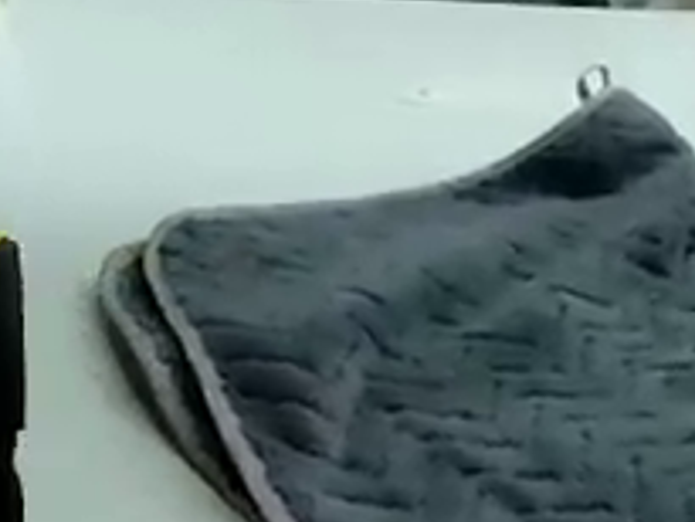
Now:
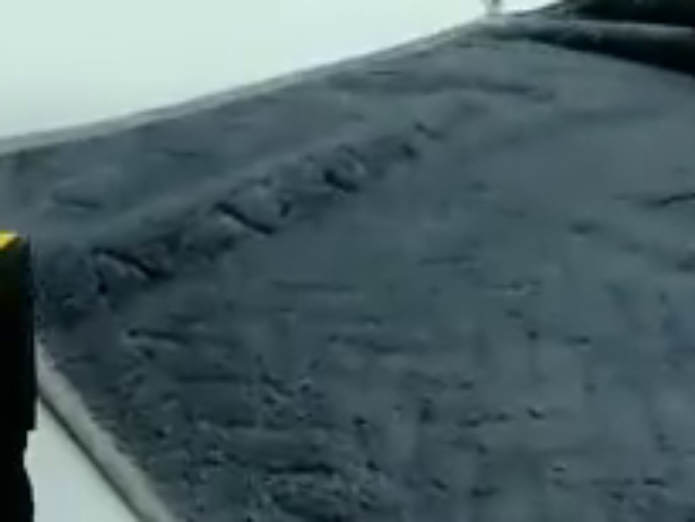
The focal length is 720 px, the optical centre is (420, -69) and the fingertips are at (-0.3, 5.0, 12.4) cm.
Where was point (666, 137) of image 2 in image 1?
out of view
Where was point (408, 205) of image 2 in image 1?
[505, 301]
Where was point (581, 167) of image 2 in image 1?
[663, 276]
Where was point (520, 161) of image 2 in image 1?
[610, 268]
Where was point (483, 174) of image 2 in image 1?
[576, 279]
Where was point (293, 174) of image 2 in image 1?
[406, 273]
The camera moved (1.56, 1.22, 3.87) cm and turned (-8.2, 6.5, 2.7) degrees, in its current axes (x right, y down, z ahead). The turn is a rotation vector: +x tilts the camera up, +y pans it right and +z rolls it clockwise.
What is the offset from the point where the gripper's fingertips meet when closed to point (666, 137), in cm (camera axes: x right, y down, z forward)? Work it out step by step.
Match in image 1: out of view, so can't triangulate
Estimated depth ≈ 32.0 cm
Right of the camera ≈ 11.8 cm
Down from the camera ≈ 9.9 cm
Offset = (right, down, depth) - fingertips = (11.8, 9.9, 32.0) - (-0.3, 5.0, 12.4) = (12.1, 4.9, 19.6) cm
Would closing now pinch that exact spot? no
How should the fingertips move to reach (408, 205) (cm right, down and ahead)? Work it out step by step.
Match in image 1: (505, 301)
Lens distortion: too large to triangulate
Estimated depth ≈ 25.3 cm
Right of the camera ≈ -0.4 cm
Down from the camera ≈ 10.1 cm
Offset = (right, down, depth) - fingertips = (-0.4, 10.1, 25.3) - (-0.3, 5.0, 12.4) = (-0.1, 5.1, 12.9) cm
Would closing now pinch that exact spot? no
